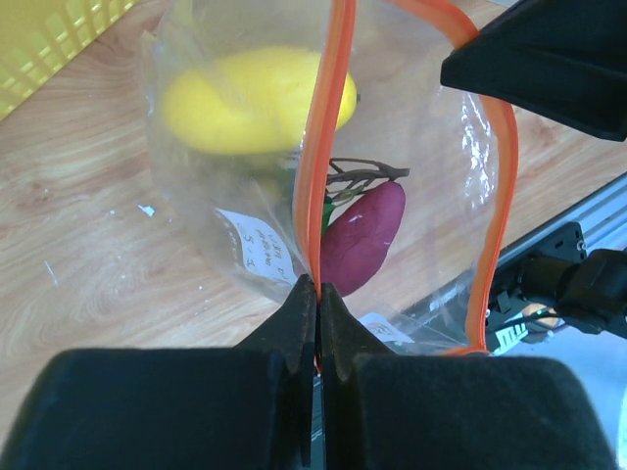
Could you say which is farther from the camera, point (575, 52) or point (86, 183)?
point (86, 183)

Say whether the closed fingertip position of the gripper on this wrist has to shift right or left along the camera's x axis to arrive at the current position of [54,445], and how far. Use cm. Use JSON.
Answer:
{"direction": "left", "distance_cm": 2.0}

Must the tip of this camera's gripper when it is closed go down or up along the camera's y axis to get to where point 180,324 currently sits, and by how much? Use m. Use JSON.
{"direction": "down", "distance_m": 0.064}

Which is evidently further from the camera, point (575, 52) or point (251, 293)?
point (251, 293)

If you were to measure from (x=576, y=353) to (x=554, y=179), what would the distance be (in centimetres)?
27.4

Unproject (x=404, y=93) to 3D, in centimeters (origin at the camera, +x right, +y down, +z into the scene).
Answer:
(9.0, -15.4, 40.6)

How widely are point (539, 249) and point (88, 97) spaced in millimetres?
532

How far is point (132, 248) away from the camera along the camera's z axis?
339mm

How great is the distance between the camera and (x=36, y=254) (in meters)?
0.314

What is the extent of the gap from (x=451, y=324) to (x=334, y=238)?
300 millimetres

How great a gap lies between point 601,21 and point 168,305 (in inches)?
14.08

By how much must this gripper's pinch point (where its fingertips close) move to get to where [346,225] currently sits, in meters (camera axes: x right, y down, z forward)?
(0.017, -0.026, 0.089)

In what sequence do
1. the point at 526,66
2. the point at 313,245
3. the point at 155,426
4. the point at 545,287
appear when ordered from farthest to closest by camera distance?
1. the point at 545,287
2. the point at 526,66
3. the point at 313,245
4. the point at 155,426

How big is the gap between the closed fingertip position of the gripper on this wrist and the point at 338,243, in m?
0.095

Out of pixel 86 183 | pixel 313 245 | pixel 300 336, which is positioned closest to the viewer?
pixel 300 336

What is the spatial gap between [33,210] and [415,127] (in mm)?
369

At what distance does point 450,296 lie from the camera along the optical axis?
47.2 centimetres

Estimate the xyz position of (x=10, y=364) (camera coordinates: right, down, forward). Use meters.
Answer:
(-0.262, 0.107, 0.320)

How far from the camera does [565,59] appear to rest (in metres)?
0.142

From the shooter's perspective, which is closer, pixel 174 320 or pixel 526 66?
pixel 526 66

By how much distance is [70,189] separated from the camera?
1.034 ft

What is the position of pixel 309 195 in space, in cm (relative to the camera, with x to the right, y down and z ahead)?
(-0.4, -1.4, 12.8)

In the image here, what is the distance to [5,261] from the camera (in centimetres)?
30.8

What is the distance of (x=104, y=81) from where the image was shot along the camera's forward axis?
311mm

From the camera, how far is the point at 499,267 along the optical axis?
485mm

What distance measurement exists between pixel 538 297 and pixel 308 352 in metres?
0.481

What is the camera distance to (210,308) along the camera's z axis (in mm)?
372
